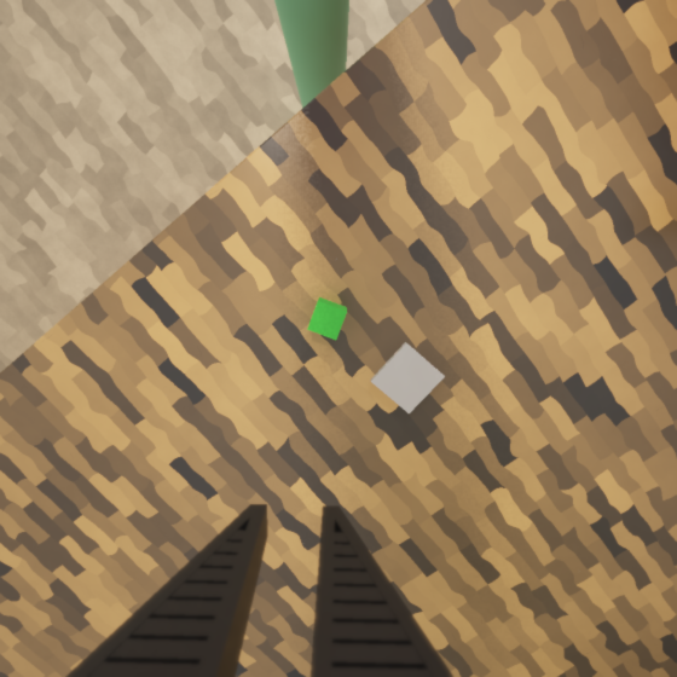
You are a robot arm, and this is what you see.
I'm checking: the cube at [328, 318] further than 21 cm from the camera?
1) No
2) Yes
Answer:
2) Yes
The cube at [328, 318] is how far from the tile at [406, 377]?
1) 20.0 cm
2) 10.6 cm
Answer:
2) 10.6 cm
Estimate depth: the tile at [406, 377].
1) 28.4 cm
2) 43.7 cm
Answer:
2) 43.7 cm
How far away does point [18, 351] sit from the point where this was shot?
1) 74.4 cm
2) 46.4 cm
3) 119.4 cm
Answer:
3) 119.4 cm
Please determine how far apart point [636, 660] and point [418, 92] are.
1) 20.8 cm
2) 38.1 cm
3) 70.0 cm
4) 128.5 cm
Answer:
3) 70.0 cm
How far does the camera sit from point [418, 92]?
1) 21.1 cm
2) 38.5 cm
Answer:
2) 38.5 cm
